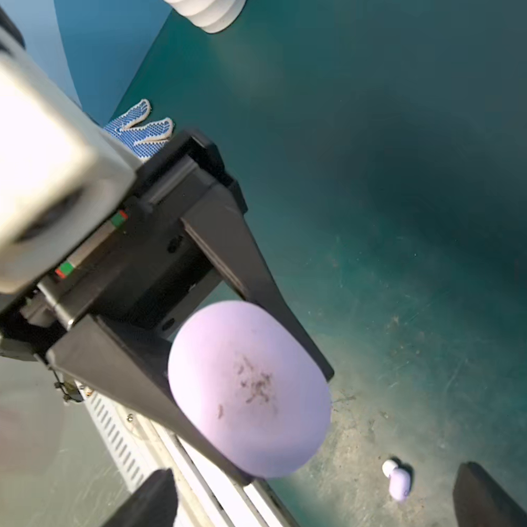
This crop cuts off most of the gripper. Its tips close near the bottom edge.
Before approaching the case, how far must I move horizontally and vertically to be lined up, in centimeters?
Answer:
left by 1.5, then up by 1.4
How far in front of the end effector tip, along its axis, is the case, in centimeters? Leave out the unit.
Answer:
1.9
